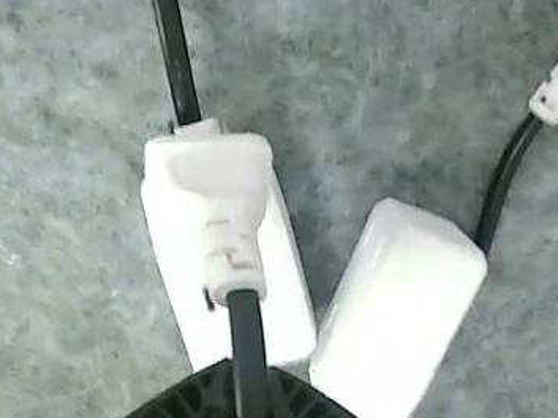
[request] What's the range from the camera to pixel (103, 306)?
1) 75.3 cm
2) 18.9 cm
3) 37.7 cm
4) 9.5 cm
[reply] 2) 18.9 cm
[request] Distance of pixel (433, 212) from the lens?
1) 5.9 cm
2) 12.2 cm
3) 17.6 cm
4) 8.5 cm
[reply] 3) 17.6 cm
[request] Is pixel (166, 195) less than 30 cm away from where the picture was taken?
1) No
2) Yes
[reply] 2) Yes
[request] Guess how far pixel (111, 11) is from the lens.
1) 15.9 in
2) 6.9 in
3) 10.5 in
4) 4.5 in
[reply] 2) 6.9 in
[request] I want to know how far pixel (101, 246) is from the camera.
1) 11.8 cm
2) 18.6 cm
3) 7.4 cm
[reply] 2) 18.6 cm
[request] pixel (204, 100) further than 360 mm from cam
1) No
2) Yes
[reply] 1) No
